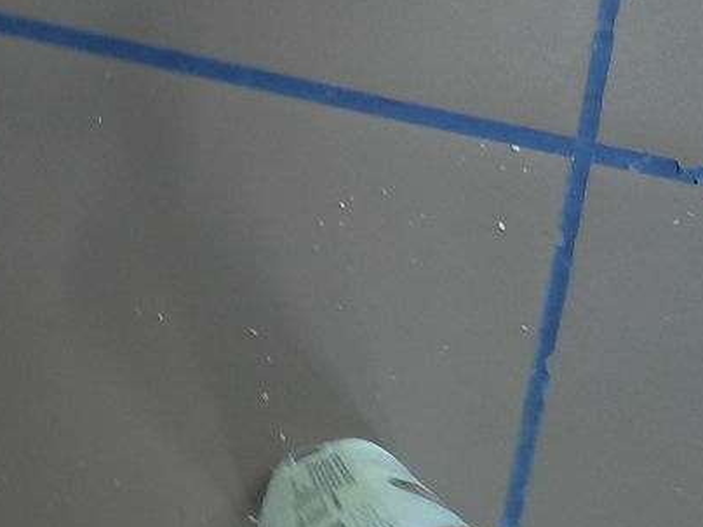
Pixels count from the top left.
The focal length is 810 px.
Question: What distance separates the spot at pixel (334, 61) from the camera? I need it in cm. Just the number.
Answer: 40.1

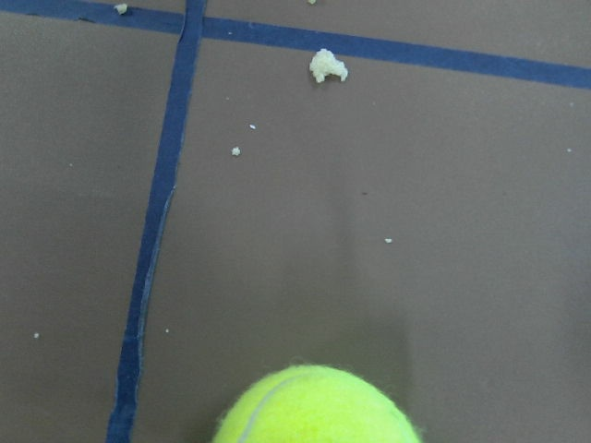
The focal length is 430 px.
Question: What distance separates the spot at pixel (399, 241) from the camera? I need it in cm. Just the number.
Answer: 18.1

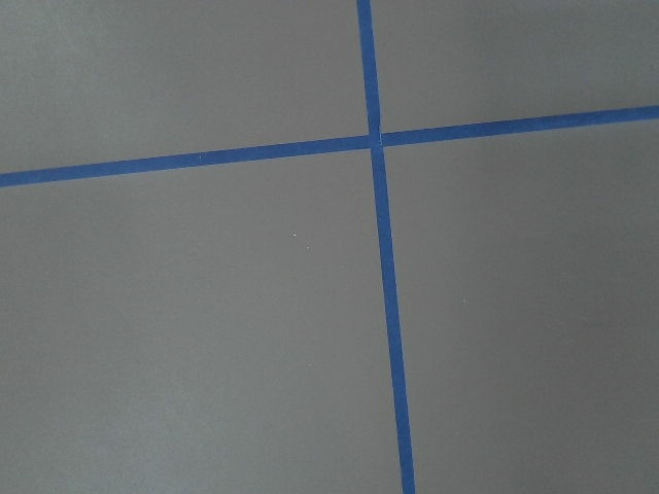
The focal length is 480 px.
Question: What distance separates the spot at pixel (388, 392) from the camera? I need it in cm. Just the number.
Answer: 36.9

